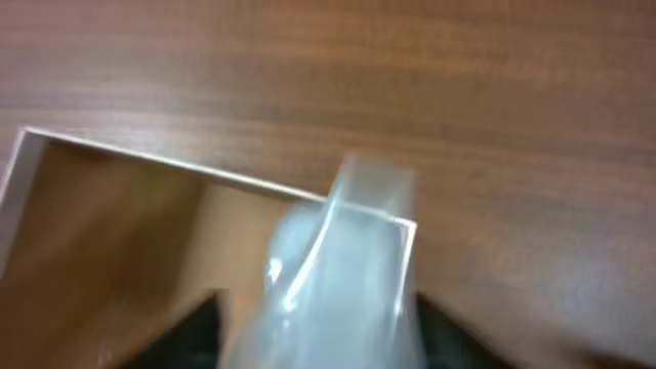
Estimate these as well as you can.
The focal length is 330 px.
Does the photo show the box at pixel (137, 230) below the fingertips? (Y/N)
N

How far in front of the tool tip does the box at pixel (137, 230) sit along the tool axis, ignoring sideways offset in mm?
129 millimetres

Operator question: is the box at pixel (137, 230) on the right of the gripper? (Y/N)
N

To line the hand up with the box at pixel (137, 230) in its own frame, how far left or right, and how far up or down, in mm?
135 millimetres left / 58 millimetres down

